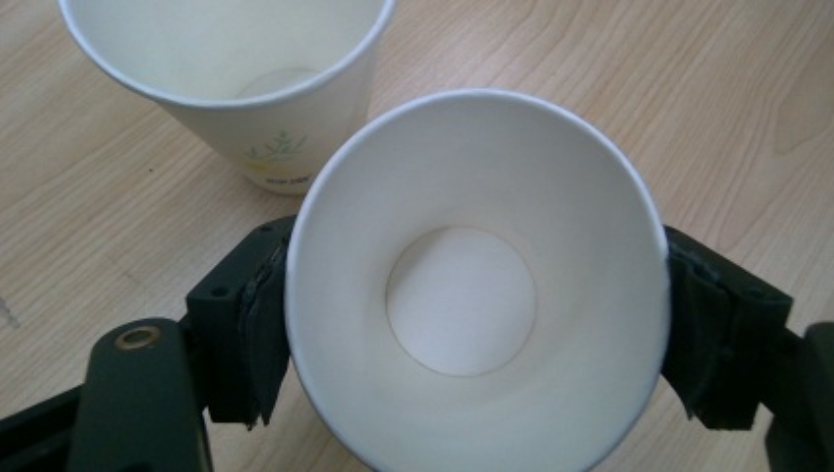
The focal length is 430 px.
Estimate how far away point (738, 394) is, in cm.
6.9
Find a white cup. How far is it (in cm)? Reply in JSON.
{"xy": [476, 299], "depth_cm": 13.9}
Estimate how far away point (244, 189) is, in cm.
16.1
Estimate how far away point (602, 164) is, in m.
0.088
